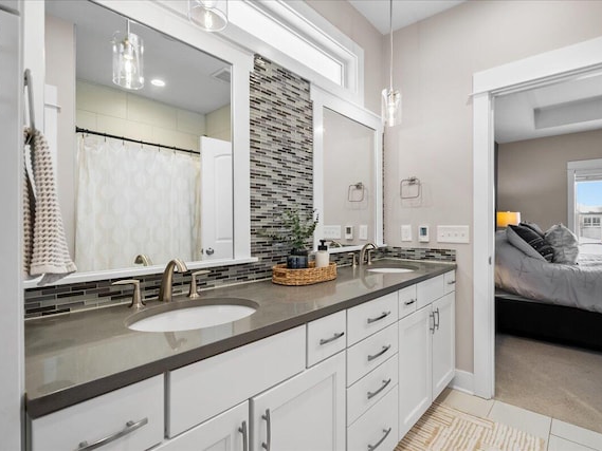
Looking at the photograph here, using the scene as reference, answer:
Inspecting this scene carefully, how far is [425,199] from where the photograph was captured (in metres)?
2.54

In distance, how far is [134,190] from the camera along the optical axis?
1248 millimetres

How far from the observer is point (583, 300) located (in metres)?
2.96

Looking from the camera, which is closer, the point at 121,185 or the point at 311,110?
the point at 121,185

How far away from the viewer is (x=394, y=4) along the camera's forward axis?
94.8 inches

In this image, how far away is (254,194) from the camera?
5.53ft

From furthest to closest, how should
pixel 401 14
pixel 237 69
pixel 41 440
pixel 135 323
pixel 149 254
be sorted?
pixel 401 14
pixel 237 69
pixel 149 254
pixel 135 323
pixel 41 440

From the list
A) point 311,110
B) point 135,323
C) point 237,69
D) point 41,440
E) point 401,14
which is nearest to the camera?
point 41,440

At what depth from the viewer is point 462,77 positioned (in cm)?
237

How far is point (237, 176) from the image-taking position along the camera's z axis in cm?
158

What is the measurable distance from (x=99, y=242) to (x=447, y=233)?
7.17ft

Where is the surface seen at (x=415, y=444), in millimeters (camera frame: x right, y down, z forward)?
(599, 1151, 1753)

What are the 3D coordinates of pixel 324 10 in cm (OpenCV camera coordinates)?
(15, -141, 215)

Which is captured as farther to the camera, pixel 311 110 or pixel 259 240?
pixel 311 110

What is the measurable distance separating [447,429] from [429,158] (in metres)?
1.78

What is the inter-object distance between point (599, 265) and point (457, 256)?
2.13 meters

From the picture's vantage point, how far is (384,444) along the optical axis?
4.94ft

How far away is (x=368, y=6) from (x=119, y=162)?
2.18 m

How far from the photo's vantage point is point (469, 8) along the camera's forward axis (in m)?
2.36

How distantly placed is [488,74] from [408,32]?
2.49 feet

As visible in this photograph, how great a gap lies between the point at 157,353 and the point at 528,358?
3190 mm

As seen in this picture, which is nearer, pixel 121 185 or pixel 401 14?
pixel 121 185

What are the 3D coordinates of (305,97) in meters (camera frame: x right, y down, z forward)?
(0.02, -0.78, 2.01)
